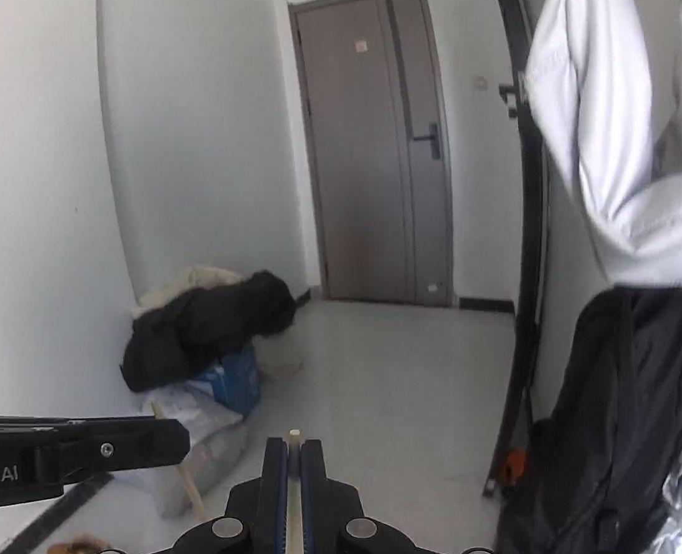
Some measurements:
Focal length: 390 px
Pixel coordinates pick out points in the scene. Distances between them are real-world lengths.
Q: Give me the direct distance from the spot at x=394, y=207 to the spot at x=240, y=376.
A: 1.43 m
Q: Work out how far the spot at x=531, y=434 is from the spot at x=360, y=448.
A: 0.74 m
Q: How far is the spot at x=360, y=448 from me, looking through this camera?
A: 1.13 m
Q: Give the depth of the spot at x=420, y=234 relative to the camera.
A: 2.28 m
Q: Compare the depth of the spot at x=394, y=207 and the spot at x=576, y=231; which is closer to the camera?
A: the spot at x=576, y=231
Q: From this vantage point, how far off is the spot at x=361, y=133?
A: 2.22 m
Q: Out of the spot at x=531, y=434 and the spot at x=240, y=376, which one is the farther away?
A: the spot at x=240, y=376
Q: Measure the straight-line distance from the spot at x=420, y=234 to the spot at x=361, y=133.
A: 0.70 m
